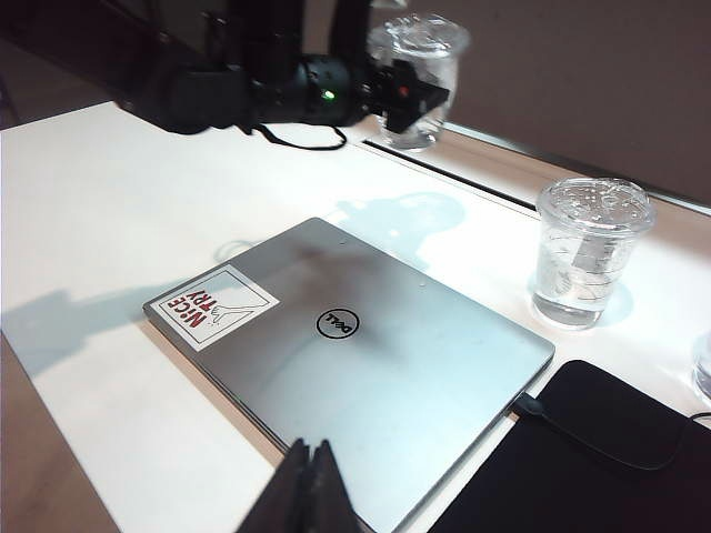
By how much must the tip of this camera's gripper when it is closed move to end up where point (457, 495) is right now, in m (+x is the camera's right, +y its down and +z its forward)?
(0.075, 0.123, 0.256)

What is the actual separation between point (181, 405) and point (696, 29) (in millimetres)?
652

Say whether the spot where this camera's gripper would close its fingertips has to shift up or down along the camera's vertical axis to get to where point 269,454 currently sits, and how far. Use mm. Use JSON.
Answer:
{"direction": "down", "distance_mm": 106}

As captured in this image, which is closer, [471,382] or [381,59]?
[471,382]

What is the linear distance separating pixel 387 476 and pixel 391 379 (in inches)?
3.34

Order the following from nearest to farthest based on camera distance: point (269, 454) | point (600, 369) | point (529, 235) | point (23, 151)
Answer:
point (269, 454) < point (600, 369) < point (529, 235) < point (23, 151)

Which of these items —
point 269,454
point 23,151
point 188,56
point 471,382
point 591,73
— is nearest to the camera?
point 188,56

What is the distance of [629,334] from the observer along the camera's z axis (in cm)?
48.0

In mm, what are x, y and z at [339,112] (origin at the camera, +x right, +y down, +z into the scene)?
(-19, -131, 434)

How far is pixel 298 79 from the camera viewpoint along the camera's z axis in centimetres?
40.4

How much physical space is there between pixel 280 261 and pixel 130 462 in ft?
0.795

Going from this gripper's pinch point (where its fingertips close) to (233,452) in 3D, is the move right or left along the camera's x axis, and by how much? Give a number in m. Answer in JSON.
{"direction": "left", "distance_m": 0.088}

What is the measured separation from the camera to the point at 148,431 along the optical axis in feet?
1.318

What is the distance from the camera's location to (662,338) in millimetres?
477

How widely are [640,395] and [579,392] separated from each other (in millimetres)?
49

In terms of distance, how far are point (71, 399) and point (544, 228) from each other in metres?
0.434

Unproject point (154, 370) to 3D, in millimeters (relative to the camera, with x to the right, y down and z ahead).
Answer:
(-185, 94, 453)

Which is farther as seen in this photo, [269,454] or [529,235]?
[529,235]

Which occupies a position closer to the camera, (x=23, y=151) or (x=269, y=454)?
(x=269, y=454)

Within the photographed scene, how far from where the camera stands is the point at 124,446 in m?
0.391

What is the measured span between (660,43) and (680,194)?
0.192 metres

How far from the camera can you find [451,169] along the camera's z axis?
764 millimetres

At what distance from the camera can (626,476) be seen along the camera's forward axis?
0.360 m

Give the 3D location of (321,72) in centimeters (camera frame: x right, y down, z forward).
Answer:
(-3.3, -15.7, 41.5)

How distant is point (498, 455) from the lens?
14.77 inches

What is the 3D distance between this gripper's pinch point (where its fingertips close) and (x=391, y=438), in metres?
0.295

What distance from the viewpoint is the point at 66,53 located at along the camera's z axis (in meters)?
0.313
